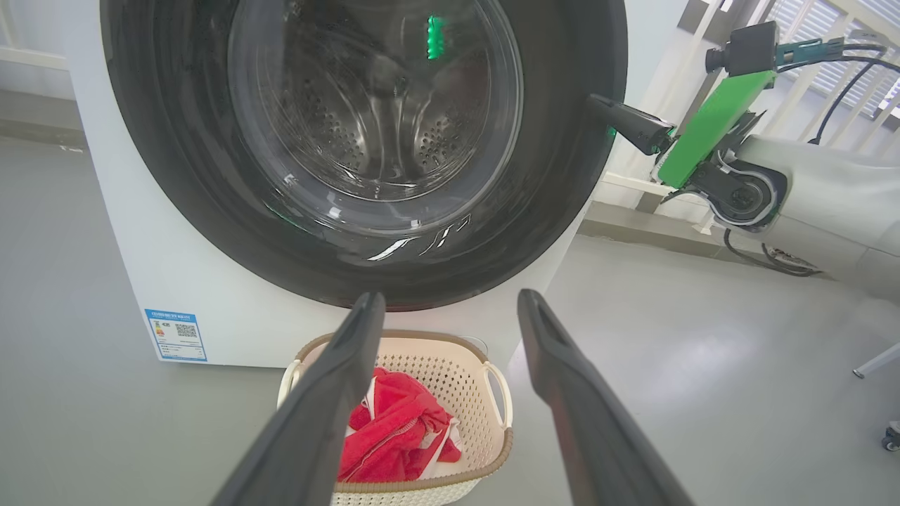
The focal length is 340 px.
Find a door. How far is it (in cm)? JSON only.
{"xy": [562, 175], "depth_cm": 38.0}
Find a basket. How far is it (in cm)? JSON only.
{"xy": [451, 351], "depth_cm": 55.3}
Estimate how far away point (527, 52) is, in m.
0.326
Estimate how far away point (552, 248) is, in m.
0.493
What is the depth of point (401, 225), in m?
0.458
